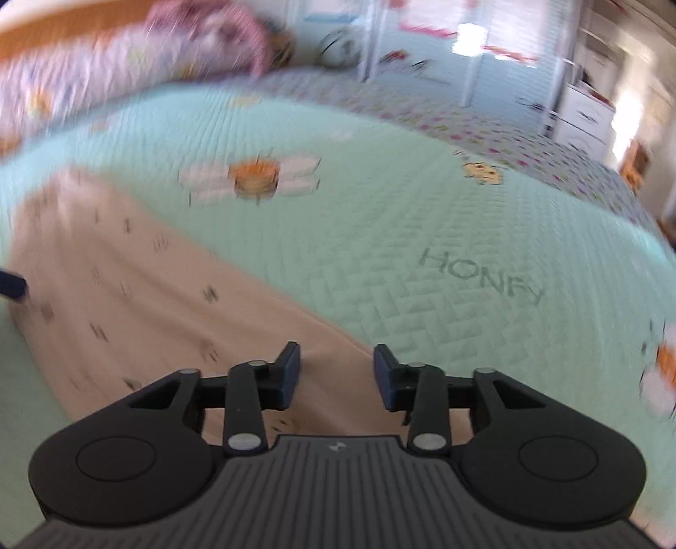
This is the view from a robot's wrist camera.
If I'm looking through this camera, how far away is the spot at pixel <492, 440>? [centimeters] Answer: 5.4 cm
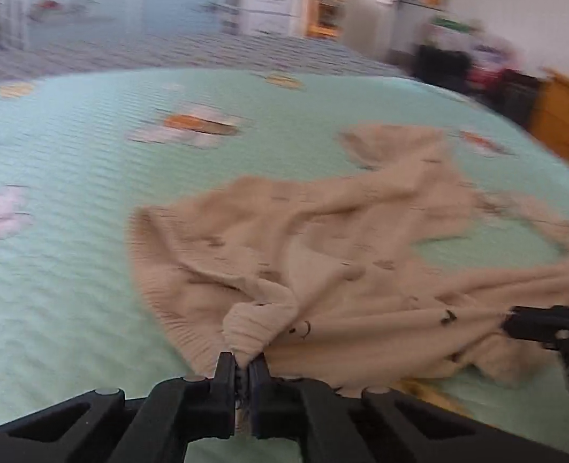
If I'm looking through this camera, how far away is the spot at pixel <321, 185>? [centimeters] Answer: 40.3 cm
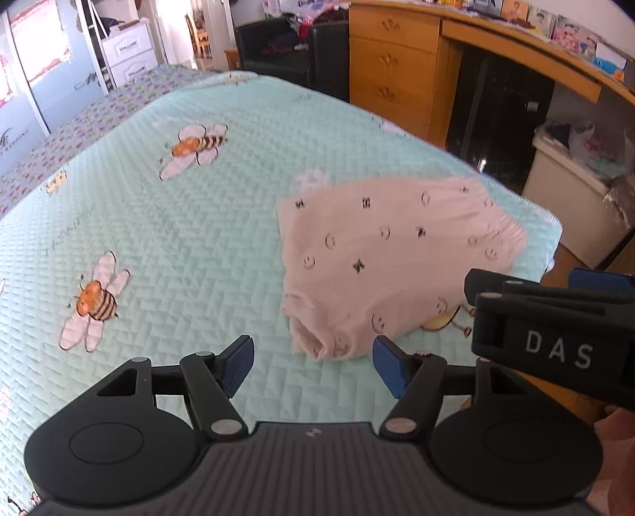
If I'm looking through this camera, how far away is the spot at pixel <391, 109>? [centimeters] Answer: 106.3 cm
